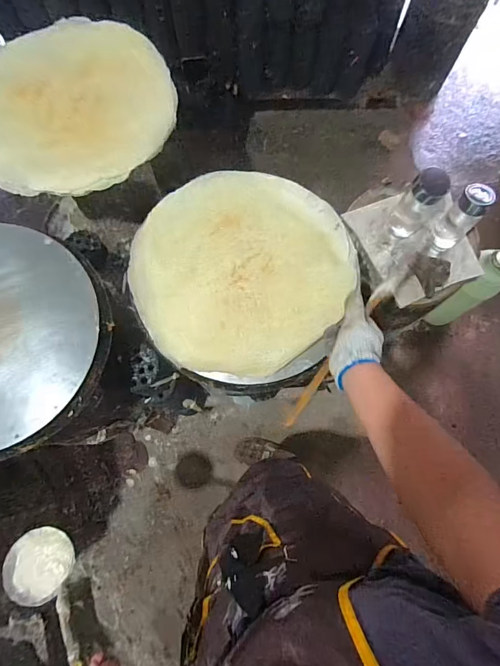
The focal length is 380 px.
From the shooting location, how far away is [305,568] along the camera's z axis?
411mm

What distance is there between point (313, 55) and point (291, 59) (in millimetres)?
89

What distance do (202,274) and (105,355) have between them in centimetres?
21.3

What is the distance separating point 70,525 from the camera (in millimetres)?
1226

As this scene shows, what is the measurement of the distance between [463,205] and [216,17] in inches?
46.35

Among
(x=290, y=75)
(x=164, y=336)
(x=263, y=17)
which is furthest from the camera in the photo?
(x=290, y=75)

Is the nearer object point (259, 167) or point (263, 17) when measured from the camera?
point (263, 17)

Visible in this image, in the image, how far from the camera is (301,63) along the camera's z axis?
5.253 ft

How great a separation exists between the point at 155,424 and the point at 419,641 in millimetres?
1076

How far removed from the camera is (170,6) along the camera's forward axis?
146.3 cm

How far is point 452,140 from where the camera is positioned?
180.9 cm

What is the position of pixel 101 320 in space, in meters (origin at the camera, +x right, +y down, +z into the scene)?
(-0.250, -0.021, 0.654)

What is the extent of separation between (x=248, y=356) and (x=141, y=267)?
234 mm

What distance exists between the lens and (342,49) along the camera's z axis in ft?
5.140

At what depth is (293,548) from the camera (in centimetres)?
44.6

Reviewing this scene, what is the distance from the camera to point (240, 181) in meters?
0.721

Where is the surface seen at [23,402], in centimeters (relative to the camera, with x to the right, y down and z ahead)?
(-35.4, 11.0, 60.3)

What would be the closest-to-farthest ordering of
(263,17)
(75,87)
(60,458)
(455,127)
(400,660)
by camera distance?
(400,660), (75,87), (60,458), (263,17), (455,127)

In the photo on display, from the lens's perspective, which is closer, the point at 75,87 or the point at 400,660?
the point at 400,660

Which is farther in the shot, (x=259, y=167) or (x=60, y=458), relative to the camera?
(x=259, y=167)

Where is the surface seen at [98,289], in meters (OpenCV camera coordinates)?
(-0.267, -0.076, 0.685)

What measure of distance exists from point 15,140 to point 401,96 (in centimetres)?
172.3

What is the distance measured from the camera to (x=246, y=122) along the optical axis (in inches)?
68.93
